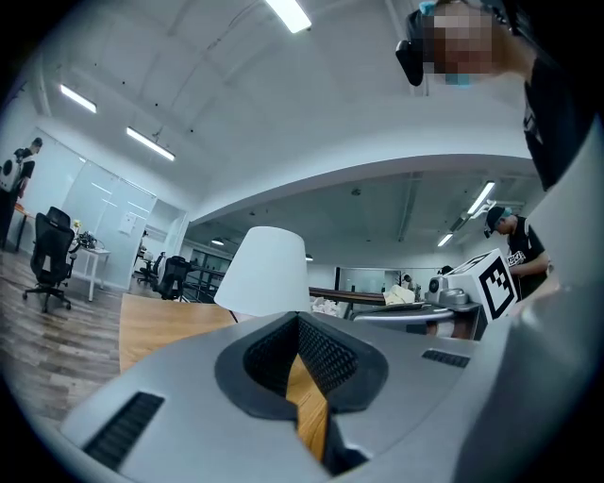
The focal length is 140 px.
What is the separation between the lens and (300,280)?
0.826ft

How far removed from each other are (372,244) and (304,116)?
4.513 meters

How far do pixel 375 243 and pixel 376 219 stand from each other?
4.663ft

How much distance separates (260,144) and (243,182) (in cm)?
94.2

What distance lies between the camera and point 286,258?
0.812 ft

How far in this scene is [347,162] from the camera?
131.3 cm

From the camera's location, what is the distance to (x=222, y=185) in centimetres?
297.0

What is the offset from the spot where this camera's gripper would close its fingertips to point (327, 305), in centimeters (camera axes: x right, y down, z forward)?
(11.2, 24.0, 50.5)

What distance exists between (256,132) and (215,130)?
35.85 inches

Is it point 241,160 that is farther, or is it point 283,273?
point 241,160

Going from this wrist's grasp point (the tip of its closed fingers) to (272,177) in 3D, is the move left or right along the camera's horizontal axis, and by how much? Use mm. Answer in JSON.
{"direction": "left", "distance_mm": 420}

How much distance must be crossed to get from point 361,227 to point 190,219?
521.0 cm

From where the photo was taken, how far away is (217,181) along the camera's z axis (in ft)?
10.565

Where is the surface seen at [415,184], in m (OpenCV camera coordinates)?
(2.453, -1.221, 2.439)

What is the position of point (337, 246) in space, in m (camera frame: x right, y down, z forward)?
(1.412, 0.207, 5.403)

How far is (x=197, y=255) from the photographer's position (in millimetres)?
5780

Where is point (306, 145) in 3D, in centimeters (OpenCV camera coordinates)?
(7.6, -137.5, 181.6)

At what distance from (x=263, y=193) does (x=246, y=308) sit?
76.23 inches

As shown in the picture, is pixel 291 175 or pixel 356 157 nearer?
pixel 356 157

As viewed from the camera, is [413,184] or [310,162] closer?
[310,162]

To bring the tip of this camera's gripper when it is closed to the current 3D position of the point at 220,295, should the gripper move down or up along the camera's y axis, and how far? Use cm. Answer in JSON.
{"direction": "down", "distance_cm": 3.7}

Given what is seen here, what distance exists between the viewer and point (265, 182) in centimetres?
196.7

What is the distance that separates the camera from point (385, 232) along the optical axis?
4.330 meters

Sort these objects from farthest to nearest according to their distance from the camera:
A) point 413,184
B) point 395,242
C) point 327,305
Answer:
point 395,242 → point 413,184 → point 327,305

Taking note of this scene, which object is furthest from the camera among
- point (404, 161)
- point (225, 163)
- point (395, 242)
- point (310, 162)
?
point (395, 242)

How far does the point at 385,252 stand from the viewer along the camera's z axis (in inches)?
183.27

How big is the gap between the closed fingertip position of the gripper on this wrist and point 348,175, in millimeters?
1517
